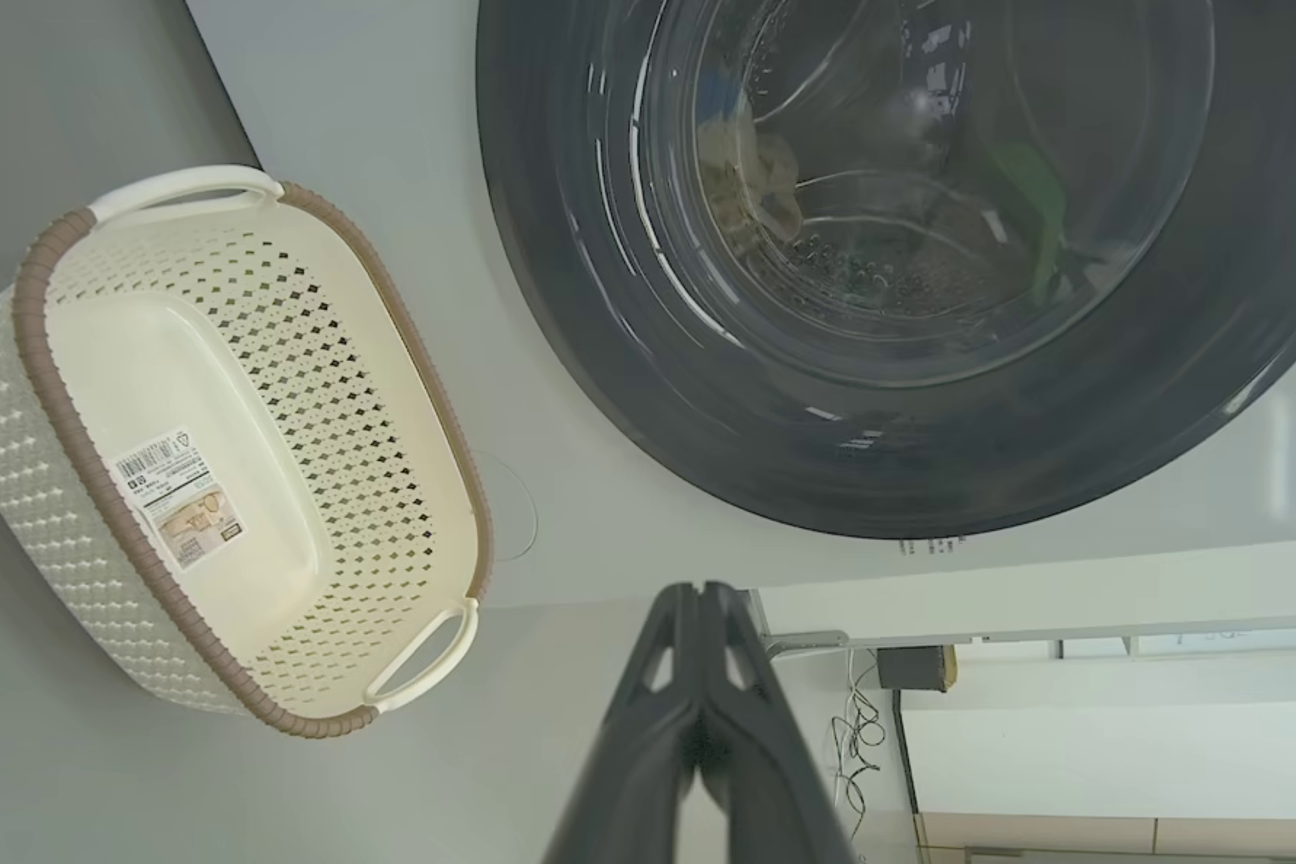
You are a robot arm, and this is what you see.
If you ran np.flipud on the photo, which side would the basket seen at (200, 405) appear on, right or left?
Left.
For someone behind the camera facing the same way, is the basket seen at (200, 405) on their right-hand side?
No.
